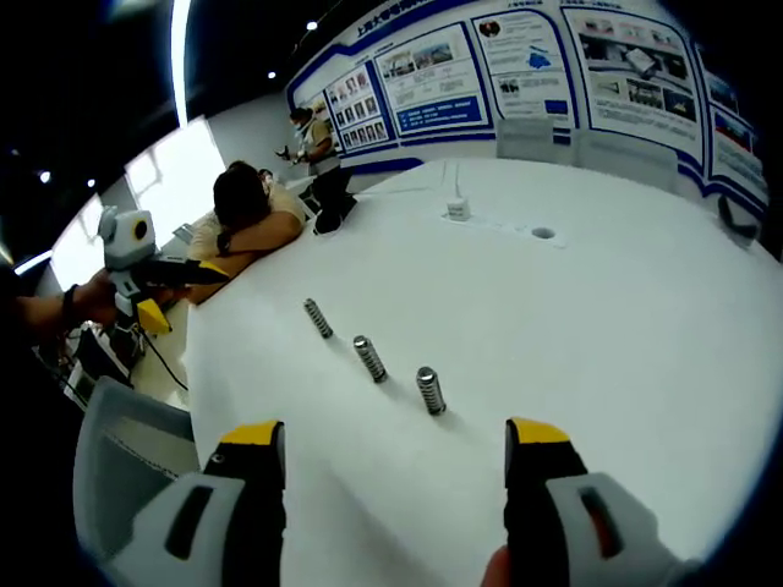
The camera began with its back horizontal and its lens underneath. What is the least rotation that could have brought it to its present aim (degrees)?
about 54°

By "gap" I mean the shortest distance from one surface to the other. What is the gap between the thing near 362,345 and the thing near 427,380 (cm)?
about 5.8 cm

